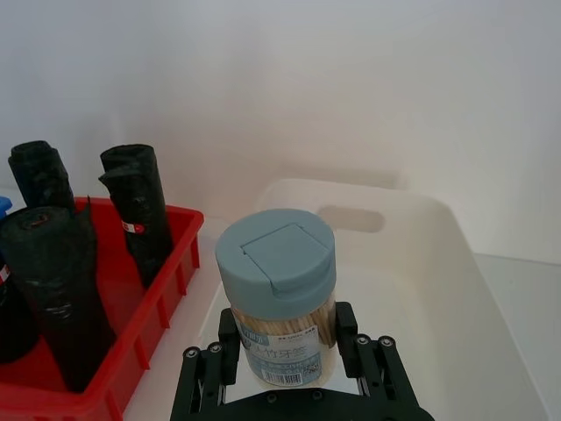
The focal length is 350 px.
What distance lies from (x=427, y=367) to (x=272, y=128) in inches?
12.32

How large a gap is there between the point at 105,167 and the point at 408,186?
0.351m

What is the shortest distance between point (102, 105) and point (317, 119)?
11.42 inches

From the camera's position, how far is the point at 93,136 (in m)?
0.492

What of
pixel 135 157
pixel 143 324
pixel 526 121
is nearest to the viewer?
pixel 143 324

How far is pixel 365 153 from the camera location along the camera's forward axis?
0.432 m

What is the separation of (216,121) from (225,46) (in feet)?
0.303

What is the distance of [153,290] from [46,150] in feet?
0.559

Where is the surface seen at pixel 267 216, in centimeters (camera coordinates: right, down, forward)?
(-0.5, 0.2, 14.3)

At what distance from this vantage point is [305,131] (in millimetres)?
432

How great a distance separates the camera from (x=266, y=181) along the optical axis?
480 mm

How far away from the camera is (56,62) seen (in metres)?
0.443

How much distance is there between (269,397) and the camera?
111mm

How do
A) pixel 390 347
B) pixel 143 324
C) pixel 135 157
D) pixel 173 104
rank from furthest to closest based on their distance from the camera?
pixel 173 104, pixel 135 157, pixel 143 324, pixel 390 347

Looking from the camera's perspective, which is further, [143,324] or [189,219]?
[189,219]

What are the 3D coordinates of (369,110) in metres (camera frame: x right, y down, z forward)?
(0.106, -0.118, 0.405)

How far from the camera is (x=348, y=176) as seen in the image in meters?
0.454

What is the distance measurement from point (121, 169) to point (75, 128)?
25.3 centimetres

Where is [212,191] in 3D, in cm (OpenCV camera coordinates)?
(-9.8, -2.8, 50.6)

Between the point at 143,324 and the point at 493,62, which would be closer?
the point at 143,324

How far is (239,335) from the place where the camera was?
14.7 centimetres

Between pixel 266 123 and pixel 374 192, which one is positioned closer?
pixel 374 192

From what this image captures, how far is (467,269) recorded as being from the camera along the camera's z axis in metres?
0.290
